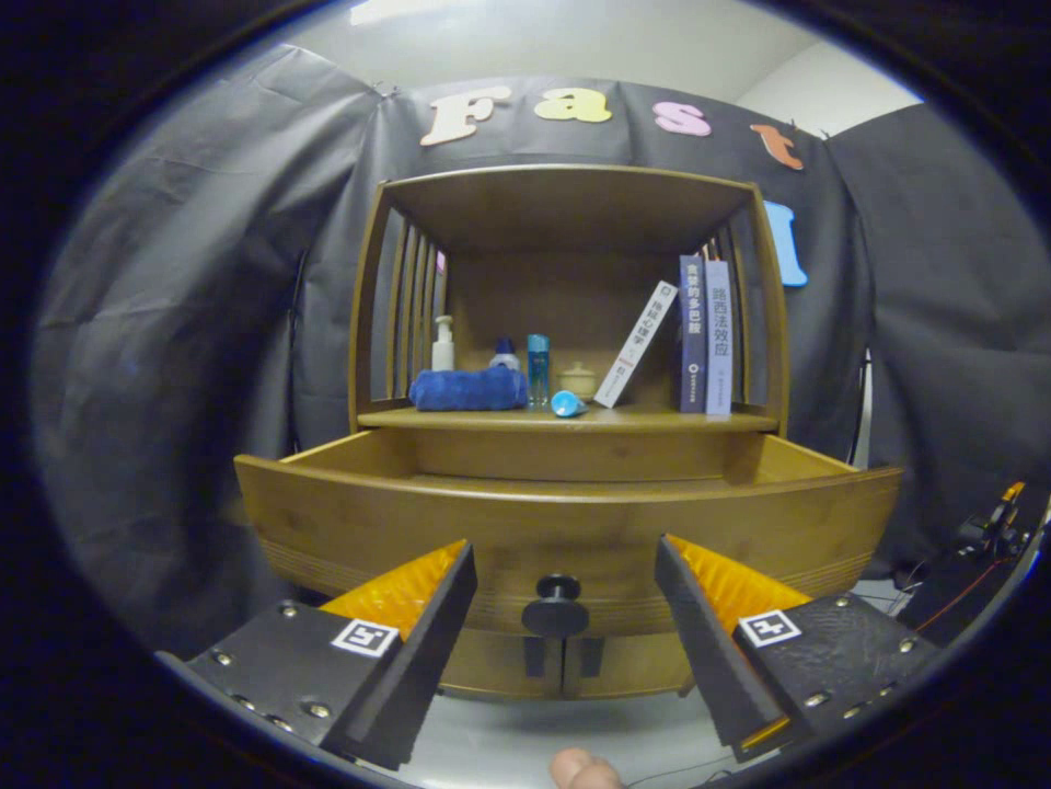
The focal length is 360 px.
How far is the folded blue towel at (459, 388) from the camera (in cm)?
52.8
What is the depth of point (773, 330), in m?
0.397
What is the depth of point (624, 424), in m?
0.404
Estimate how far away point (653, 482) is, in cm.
52.1
